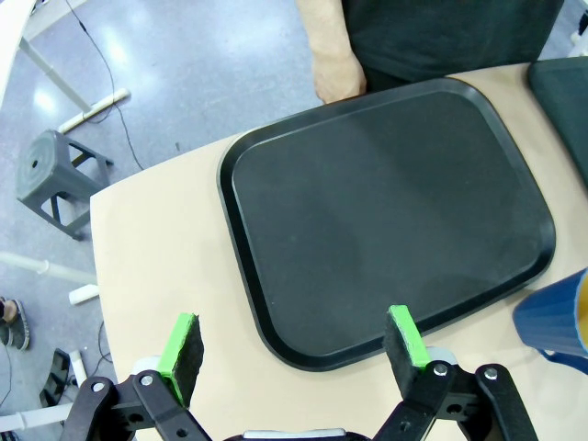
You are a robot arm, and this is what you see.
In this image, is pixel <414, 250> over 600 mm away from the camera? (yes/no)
No
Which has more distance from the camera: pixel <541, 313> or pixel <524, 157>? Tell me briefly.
Of pixel <524, 157> and pixel <541, 313>, the more remote from the camera is pixel <524, 157>.
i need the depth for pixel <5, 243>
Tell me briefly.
From the lens, pixel <5, 243> is about 1390 mm away.
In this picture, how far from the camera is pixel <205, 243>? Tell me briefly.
Pixel <205, 243> sits 347 mm from the camera.
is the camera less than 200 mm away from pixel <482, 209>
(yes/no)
No
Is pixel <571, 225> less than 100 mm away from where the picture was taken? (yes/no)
No
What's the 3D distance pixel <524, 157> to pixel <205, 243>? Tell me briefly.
The segment joining pixel <524, 157> and pixel <205, 243> has a length of 395 mm.
